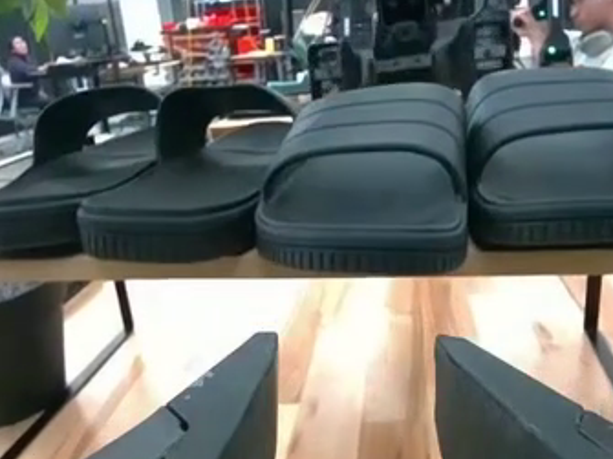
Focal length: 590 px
<question>Work out how far the spot at (430, 425) is from the camera's viewpoint.</question>
<answer>Around 0.374 m</answer>
<question>What distance is there between the spot at (429, 447) and the spot at (242, 454)?</question>
<answer>Around 0.319 m</answer>
<question>Compute the depth of the spot at (480, 32) in camera coordinates.</question>
<answer>Around 0.535 m</answer>
<question>For this image, determine the depth of the spot at (242, 454).</question>
<answer>Around 0.066 m</answer>
